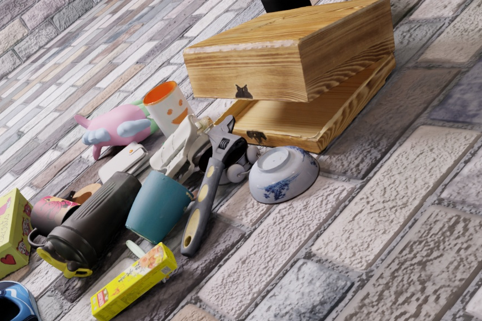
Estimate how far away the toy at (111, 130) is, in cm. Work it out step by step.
Endpoints: (82, 141), (149, 114)
Actual size ≈ 16.8 cm
Size in pixels = √((149 − 82)² + (141 − 114)²) = 72 px
Focal length ≈ 510 px
Depth = focal length × actual size / size in pixels = 510 × 16.8 / 72 = 119.0 cm
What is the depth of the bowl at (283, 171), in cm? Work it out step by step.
Endpoints: (248, 175), (318, 175)
Actual size ≈ 10.8 cm
Size in pixels = 318 − 248 = 70 px
Depth = focal length × actual size / size in pixels = 510 × 10.8 / 70 = 78.7 cm
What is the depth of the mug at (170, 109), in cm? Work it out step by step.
Endpoints: (153, 88), (177, 127)
Actual size ≈ 10.0 cm
Size in pixels = √((177 − 153)² + (127 − 88)²) = 46 px
Depth = focal length × actual size / size in pixels = 510 × 10.0 / 46 = 110.9 cm
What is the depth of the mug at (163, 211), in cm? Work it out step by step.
Endpoints: (175, 180), (139, 236)
Actual size ≈ 11.2 cm
Size in pixels = √((175 − 139)² + (236 − 180)²) = 67 px
Depth = focal length × actual size / size in pixels = 510 × 11.2 / 67 = 85.3 cm
